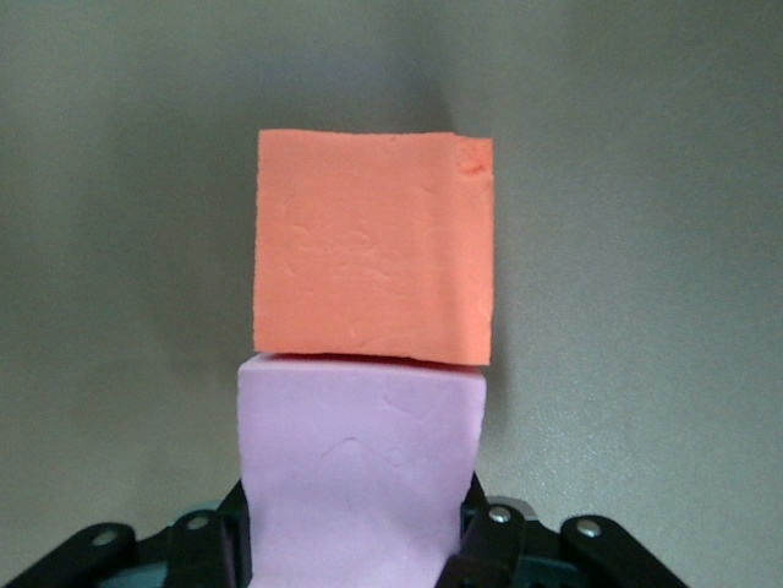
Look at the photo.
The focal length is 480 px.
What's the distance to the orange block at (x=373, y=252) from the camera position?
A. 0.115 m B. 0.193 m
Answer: A
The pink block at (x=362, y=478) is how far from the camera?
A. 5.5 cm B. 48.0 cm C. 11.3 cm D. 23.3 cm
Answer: C
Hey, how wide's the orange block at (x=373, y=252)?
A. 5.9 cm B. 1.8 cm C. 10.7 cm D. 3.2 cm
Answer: A
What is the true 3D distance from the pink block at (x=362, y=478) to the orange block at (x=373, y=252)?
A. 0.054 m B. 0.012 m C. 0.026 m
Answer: A
